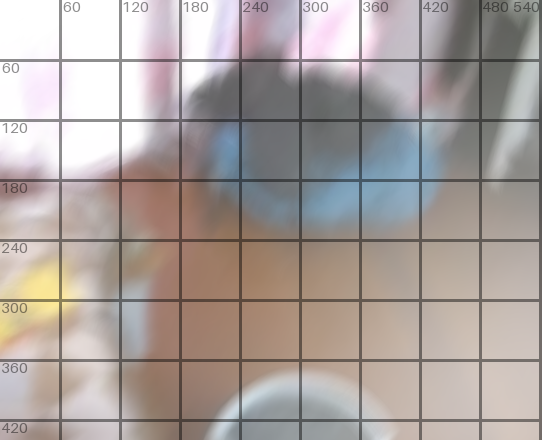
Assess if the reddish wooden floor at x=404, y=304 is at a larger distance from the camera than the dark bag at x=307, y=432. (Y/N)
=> Y
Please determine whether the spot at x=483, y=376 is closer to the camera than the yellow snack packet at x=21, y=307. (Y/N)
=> N
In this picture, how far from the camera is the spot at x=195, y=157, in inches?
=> about 48.9 inches
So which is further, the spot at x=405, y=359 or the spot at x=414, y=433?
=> the spot at x=405, y=359
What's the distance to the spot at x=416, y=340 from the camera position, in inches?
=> about 38.7 inches
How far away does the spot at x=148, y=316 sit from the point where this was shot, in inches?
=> about 33.9 inches
